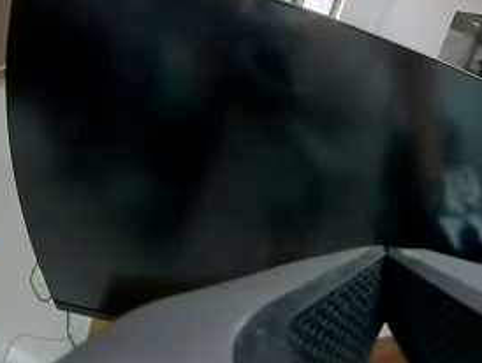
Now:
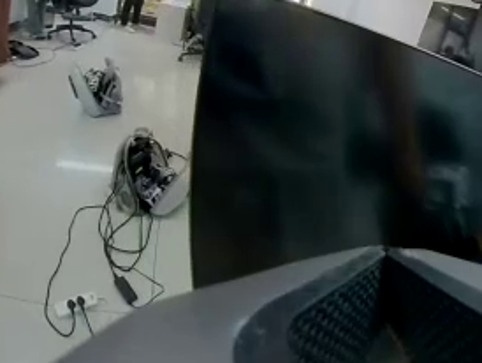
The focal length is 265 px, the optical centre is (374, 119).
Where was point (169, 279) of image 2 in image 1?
hidden
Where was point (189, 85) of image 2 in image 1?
hidden
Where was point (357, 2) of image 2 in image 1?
[385, 14]
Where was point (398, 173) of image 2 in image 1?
[214, 142]
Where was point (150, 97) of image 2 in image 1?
hidden
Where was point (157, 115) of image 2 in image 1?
hidden
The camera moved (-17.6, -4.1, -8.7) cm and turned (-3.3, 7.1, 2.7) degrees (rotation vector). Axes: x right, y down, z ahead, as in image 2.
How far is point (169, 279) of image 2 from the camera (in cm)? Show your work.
Same point in image 1: hidden, so can't triangulate
Depth: about 86.5 cm
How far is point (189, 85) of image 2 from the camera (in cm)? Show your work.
Same point in image 1: hidden, so can't triangulate
Depth: about 249.3 cm
